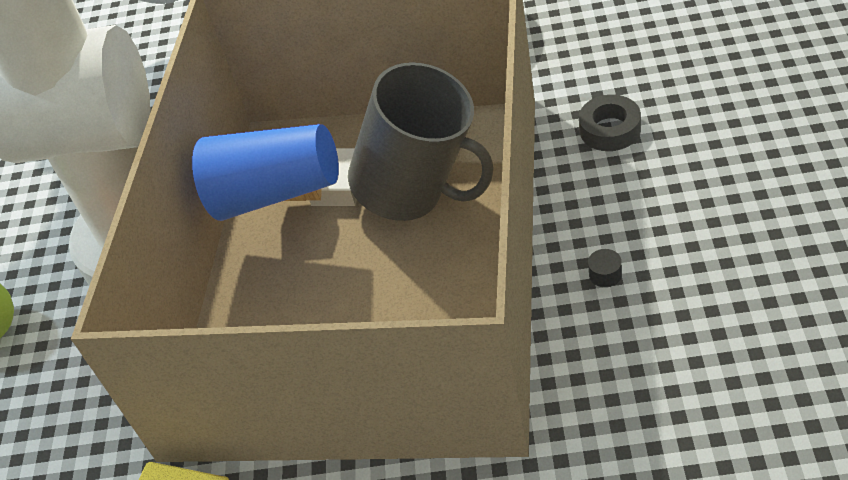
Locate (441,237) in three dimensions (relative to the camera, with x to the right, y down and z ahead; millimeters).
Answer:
(16, -2, 978)

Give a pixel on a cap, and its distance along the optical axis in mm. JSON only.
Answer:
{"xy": [605, 267], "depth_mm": 906}

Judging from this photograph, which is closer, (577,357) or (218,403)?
(218,403)

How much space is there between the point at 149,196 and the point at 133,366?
0.164 metres

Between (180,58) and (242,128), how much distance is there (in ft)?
0.525

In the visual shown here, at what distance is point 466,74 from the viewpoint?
3.463ft

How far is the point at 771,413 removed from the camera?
31.98 inches

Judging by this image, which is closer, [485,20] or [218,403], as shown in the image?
[218,403]

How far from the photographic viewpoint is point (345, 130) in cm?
109.4

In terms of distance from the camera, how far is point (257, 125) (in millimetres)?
1122

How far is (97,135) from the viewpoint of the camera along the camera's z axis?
0.861 metres

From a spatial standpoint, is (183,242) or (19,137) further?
(183,242)

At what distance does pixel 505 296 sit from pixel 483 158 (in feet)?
0.790

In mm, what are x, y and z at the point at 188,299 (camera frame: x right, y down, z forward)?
(-204, 52, 943)

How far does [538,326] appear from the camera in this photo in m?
0.900

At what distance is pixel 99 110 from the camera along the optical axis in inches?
33.24

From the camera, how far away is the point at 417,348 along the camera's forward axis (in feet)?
2.378

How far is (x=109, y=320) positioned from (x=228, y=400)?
0.345ft
